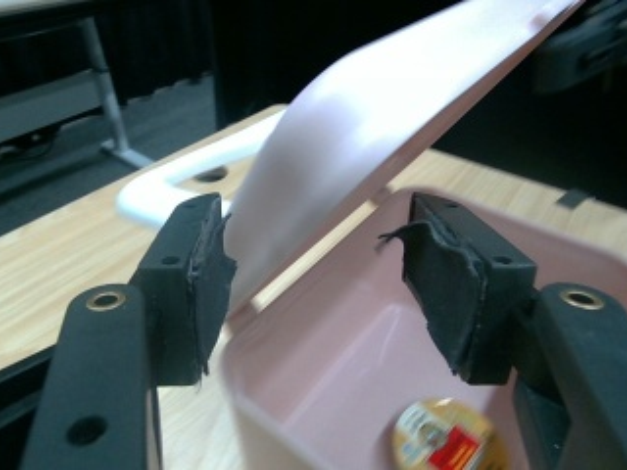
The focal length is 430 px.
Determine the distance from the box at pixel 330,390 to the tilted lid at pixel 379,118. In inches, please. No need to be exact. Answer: Approx. 10 in.
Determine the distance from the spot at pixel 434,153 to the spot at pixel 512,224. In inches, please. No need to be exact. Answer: Approx. 14 in.
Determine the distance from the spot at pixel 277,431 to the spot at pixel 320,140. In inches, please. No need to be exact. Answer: Approx. 5 in.
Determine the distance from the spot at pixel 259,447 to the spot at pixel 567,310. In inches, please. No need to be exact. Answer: Approx. 7 in.
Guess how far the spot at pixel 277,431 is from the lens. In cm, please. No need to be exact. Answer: Approx. 18 cm.
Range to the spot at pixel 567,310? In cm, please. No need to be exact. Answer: Approx. 7 cm.
